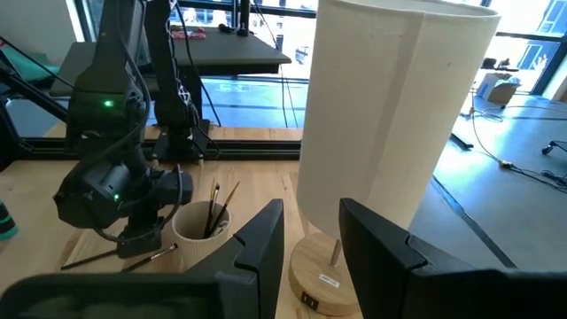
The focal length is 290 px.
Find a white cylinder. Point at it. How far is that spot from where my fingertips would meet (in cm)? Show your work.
Where the fingertips would meet: pixel (316, 208), depth ≈ 10.9 cm
White cylinder: pixel (400, 49), depth ≈ 20.7 cm
Ahead = object depth − fingertip depth = 20.7 − 10.9 = 9.8 cm
Right of the fingertips ≈ 7.1 cm
Down from the fingertips ≈ -9.9 cm
Straight-line distance = √(ahead² + right² + down²) = √(9.8² + 7.1² + (-9.9)²) = 15.6 cm
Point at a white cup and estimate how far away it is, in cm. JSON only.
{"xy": [198, 246], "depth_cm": 38.9}
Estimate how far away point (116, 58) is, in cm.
34.7
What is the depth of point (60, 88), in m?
0.835
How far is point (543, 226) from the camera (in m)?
1.952
